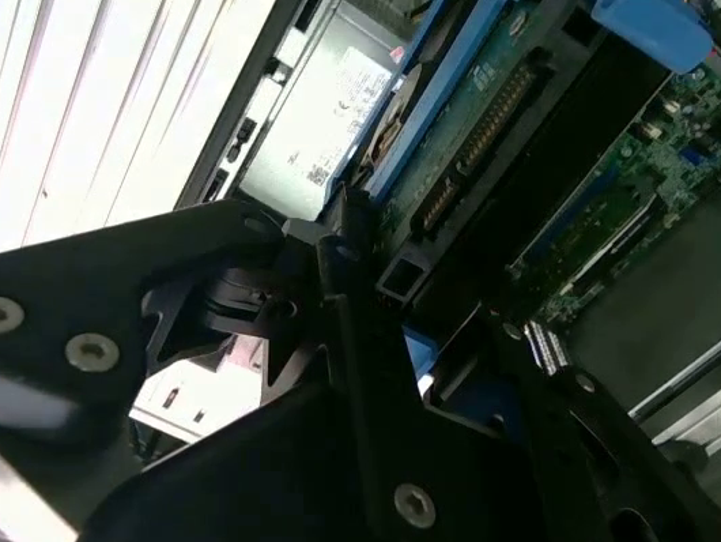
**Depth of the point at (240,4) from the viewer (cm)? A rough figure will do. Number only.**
25

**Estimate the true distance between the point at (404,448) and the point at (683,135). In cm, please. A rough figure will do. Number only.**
45

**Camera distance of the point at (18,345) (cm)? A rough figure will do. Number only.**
6

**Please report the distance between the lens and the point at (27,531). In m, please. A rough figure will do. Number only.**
0.06

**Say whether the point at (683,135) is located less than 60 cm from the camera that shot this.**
yes

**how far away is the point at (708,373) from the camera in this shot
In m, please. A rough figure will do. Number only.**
0.35

